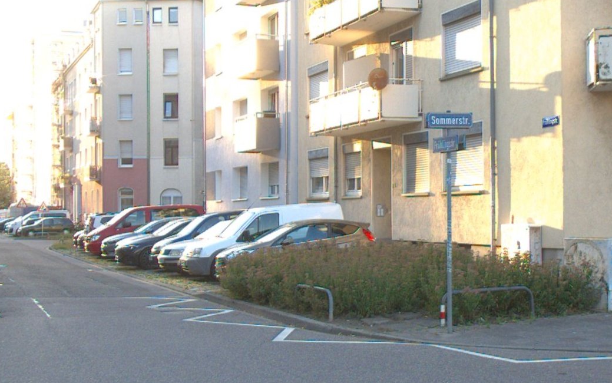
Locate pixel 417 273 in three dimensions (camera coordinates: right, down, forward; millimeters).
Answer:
(1848, 1291, 15694)

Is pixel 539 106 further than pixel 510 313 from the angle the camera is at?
Yes

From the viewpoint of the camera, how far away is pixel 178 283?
2293cm

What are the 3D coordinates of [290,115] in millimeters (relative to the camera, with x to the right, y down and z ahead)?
(-562, -2649, 34942)

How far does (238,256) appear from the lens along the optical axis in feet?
62.4

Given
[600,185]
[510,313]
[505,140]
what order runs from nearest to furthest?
[510,313] < [600,185] < [505,140]

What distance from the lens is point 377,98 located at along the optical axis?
25558 millimetres

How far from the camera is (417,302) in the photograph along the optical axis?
1539 centimetres

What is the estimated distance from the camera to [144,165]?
75.4m

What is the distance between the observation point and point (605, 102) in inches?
761

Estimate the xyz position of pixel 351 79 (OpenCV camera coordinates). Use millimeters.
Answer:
(1329, -3131, 27982)

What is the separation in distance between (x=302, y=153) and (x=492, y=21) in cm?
1326

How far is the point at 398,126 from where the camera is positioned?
2693 cm

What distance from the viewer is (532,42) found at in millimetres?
20721

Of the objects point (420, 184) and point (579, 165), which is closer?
point (579, 165)

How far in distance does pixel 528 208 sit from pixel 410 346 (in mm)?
10253

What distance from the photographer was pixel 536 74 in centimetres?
2058

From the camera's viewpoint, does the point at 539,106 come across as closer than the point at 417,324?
No

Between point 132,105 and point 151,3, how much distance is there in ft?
25.3

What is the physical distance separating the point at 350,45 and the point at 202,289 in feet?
39.1

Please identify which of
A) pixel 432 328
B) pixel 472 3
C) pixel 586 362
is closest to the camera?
pixel 586 362

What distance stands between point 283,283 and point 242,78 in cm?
2216

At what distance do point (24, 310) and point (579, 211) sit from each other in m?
11.0
